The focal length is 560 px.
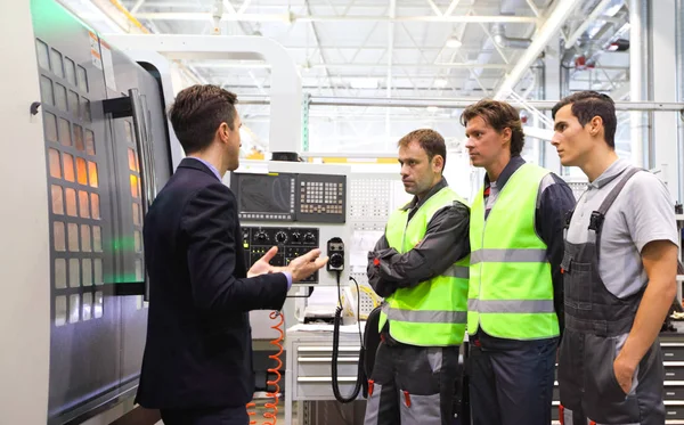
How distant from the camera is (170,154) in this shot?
7.68 ft

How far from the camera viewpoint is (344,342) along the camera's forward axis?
288 cm

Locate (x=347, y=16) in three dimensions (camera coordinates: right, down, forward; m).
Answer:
(0.06, -2.48, 7.10)

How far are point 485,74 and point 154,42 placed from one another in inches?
339

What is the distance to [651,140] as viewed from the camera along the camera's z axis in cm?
553

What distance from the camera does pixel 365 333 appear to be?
2.62 metres

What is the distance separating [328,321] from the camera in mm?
3117

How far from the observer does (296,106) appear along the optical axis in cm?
296

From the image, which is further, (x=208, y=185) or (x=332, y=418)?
(x=332, y=418)

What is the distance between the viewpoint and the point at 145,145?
1688 millimetres

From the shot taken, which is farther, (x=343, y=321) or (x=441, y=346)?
(x=343, y=321)

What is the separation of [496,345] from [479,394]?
0.71 ft

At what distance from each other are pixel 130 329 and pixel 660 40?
18.4ft

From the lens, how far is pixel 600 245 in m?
1.73

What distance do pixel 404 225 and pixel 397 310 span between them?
14.9 inches

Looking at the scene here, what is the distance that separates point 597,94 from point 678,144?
14.3ft

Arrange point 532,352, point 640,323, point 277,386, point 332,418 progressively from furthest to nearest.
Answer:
point 332,418 → point 277,386 → point 532,352 → point 640,323

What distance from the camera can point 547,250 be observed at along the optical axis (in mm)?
2008

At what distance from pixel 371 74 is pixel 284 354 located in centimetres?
853

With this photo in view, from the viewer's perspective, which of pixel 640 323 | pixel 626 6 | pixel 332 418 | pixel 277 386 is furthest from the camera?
pixel 626 6

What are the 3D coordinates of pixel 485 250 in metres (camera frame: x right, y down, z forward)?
(0.53, 0.14, 2.07)

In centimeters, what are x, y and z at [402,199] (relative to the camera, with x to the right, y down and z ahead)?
(37, -8, 340)
